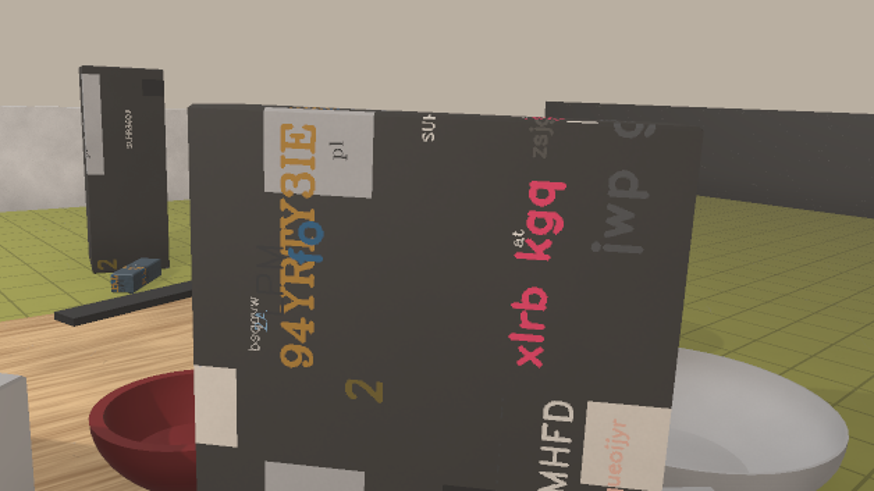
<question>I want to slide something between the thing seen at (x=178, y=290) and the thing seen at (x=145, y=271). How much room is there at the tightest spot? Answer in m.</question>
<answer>0.020</answer>
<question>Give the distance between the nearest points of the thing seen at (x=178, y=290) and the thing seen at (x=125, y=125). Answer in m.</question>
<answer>0.062</answer>
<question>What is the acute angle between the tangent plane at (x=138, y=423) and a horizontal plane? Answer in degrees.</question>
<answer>58</answer>
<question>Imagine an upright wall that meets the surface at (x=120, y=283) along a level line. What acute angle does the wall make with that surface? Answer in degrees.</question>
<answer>1</answer>
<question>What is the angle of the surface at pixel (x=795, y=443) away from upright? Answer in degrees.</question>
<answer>51</answer>
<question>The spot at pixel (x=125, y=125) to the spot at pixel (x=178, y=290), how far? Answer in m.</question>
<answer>0.142</answer>
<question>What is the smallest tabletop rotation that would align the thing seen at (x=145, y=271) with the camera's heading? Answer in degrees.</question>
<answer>1</answer>
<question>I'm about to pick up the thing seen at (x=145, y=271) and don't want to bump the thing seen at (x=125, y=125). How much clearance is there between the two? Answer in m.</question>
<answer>0.014</answer>
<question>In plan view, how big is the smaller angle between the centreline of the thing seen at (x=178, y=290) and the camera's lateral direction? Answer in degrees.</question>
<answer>57</answer>
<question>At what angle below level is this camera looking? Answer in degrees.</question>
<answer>12</answer>
